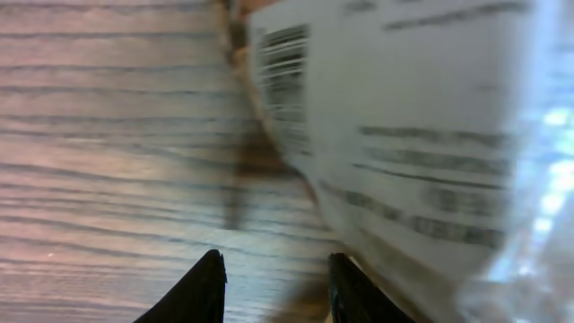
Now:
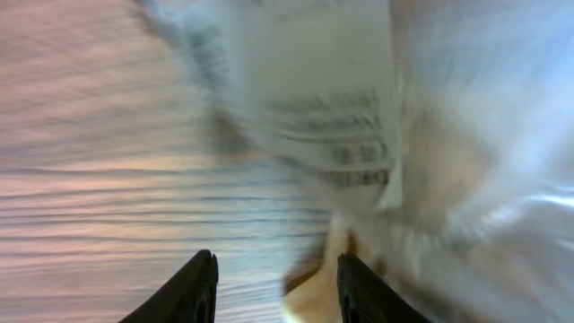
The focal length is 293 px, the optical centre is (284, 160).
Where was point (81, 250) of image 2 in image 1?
[169, 255]
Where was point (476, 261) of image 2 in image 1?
out of view
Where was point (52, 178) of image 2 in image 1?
[168, 161]
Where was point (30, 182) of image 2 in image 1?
[139, 162]
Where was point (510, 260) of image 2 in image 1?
out of view
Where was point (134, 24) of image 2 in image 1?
out of view
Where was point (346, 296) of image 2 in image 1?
on the gripper
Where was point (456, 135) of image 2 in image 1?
out of view
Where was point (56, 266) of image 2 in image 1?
[130, 271]
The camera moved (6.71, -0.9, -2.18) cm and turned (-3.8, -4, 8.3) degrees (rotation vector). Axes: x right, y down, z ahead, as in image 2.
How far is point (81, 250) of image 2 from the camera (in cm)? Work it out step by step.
Match in image 1: (169, 255)
Lens distortion: small
Corrected for the turn = (169, 255) rotated by (3.8, 4, -8.3) degrees = (207, 246)
Shift in x = 207 − 81 = 126 px
Pixels from centre = 207 − 284 = -77 px
Depth = (focal length × move right − pixels from centre × move ahead) / shift = (293 × 6.71 − (-77) × (-2.18)) / 126 = (1966.03 − 167.86) / 126 = 1798.17 / 126 = 14.3 cm
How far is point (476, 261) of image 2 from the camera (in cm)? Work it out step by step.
Match in image 1: out of view, so can't triangulate
Depth by eye ≈ 15.3 cm
